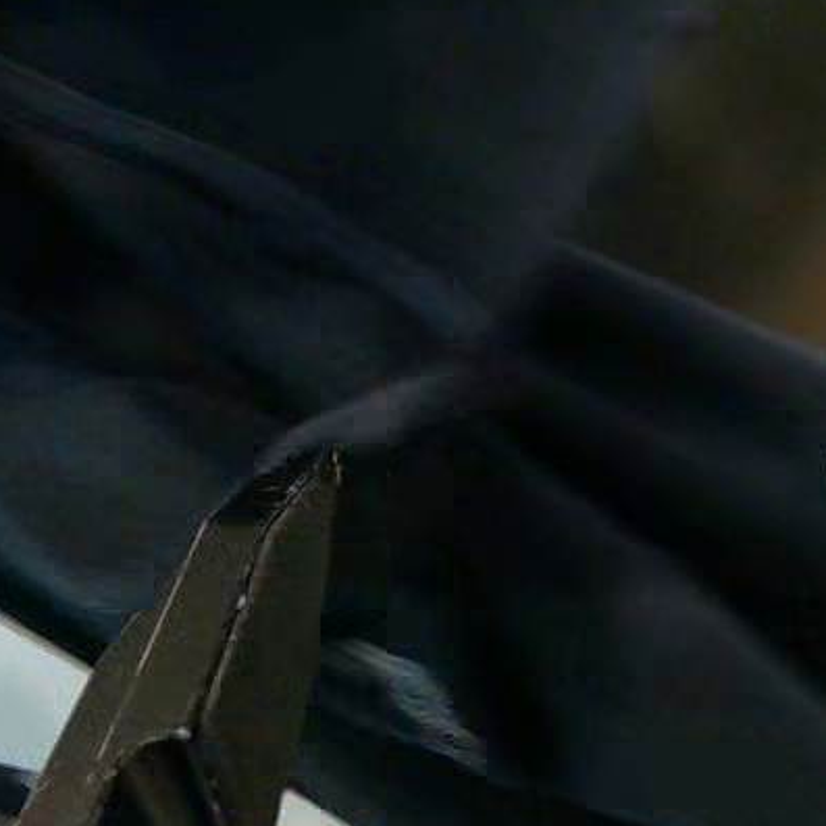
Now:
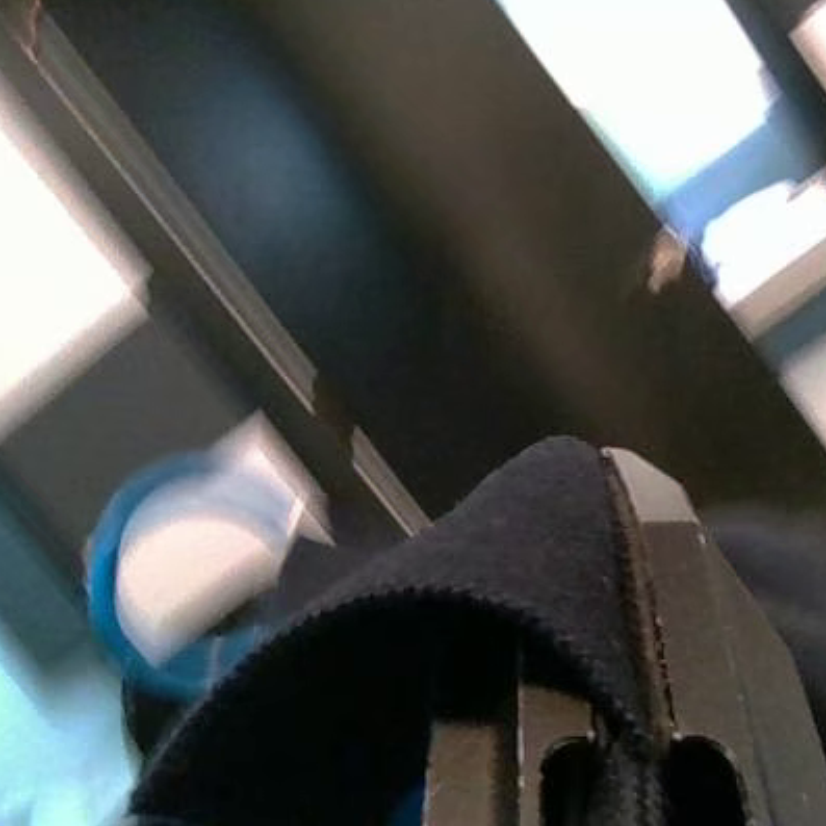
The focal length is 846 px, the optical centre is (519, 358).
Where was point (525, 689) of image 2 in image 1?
on the gripper
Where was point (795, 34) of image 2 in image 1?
out of view
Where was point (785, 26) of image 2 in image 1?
out of view
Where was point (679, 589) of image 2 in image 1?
on the gripper
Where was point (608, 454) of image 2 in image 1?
on the gripper
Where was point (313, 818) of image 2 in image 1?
on the gripper
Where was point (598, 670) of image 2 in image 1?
on the gripper
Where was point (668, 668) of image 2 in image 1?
on the gripper
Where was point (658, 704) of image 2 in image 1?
on the gripper
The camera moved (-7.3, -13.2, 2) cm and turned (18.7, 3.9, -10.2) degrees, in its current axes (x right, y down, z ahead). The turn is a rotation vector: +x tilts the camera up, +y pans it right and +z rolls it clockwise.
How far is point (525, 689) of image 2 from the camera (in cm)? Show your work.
Same point in image 1: it moves with the camera, so can't triangulate
Depth: about 6.7 cm
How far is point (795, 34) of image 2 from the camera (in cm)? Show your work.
Same point in image 1: out of view, so can't triangulate
Depth: about 94.3 cm
